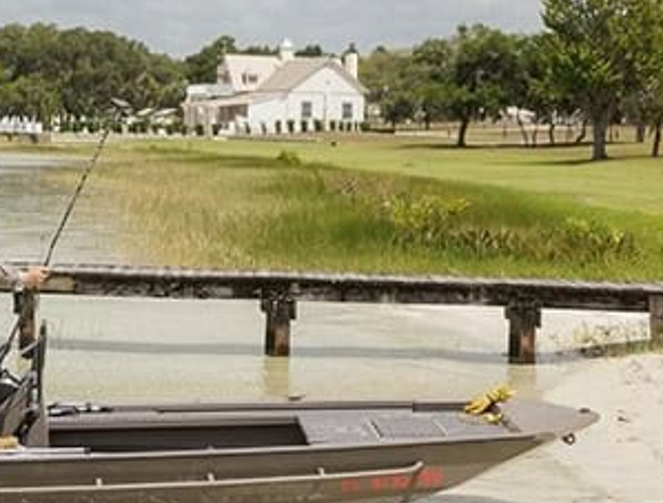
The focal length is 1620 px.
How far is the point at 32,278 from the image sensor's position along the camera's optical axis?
34.9 feet

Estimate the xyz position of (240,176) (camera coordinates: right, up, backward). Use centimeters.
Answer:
(-296, 246, -5287)

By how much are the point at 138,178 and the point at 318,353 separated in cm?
3798

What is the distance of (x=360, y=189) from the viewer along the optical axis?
39.5 metres

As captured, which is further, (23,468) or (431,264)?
(431,264)

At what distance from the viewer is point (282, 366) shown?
1898cm

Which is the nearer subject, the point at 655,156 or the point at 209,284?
the point at 209,284

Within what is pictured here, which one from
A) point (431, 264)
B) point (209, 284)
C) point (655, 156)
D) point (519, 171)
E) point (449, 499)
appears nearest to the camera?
point (449, 499)

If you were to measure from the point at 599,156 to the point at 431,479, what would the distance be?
71.3 metres

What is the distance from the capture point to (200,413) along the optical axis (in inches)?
457

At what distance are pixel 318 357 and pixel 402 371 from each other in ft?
4.60

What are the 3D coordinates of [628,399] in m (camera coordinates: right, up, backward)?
(2.90, -1.45, -16.28)

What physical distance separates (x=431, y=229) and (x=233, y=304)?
3936 mm

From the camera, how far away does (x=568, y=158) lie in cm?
8041

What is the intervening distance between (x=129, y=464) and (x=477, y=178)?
44.8 meters

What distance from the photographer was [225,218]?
111 ft

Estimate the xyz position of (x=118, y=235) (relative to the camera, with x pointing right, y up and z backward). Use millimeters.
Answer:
(-4523, 323, -34348)

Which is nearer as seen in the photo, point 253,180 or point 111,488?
point 111,488

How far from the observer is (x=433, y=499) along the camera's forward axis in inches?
475

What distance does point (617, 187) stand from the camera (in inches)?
2003

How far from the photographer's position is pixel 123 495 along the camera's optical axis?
10.4 m

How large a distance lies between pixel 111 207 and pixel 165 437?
3266 centimetres

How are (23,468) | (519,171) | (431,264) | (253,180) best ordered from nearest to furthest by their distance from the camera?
(23,468) < (431,264) < (253,180) < (519,171)
